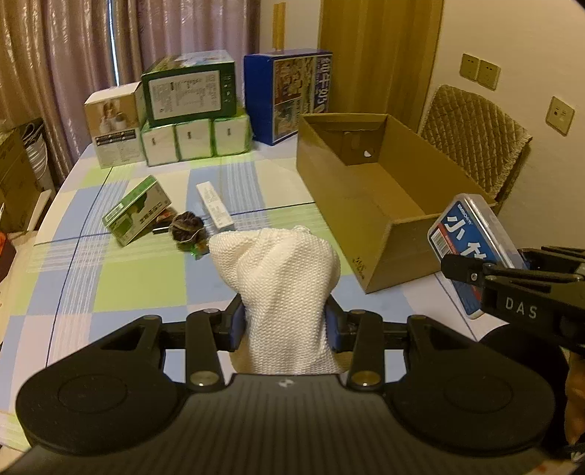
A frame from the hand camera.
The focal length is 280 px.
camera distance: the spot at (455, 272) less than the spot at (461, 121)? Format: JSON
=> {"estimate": true}
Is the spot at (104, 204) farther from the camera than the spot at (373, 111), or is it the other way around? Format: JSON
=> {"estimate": "spot at (373, 111)"}
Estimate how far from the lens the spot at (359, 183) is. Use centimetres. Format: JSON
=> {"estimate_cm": 32.9}
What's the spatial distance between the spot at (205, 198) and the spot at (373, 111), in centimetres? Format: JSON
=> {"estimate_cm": 76.6}
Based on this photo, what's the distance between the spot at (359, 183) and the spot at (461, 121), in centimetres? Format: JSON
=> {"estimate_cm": 73.5}
